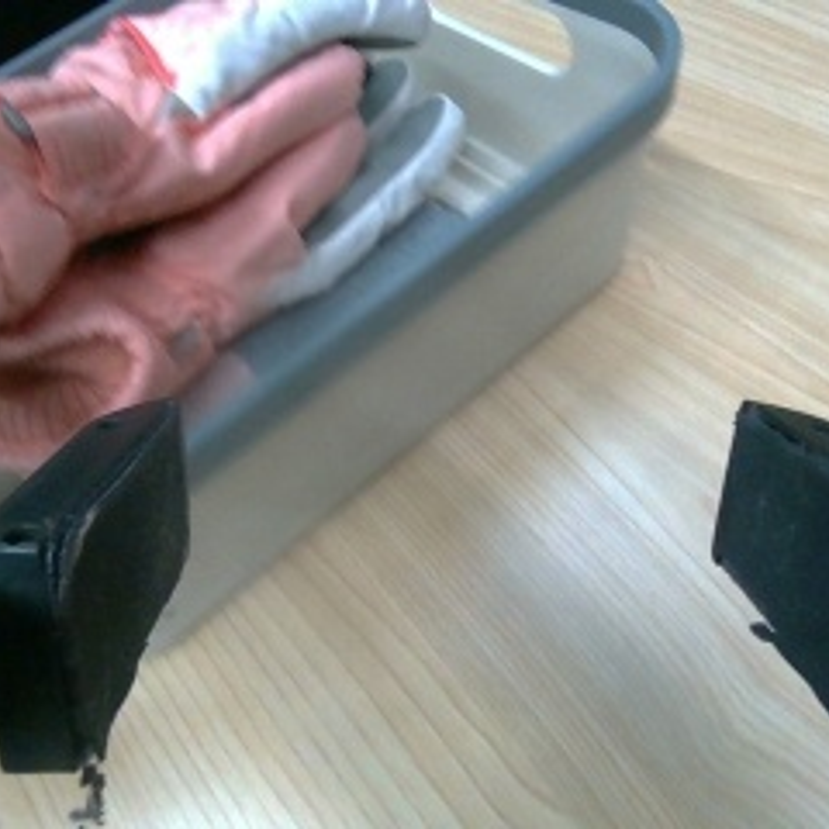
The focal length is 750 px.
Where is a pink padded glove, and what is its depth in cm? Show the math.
Pixel: (164, 291)
Edges: (117, 241), (182, 383)
Apparent size = sqrt((182 - 117)^2 + (383 - 241)^2) = 156 px
True size ≈ 4.9 cm
Distance from the camera = focal length * true size / apparent size = 750 * 4.9 / 156 = 23.6 cm
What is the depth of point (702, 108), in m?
0.32
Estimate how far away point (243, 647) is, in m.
0.23
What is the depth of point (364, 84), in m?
0.24
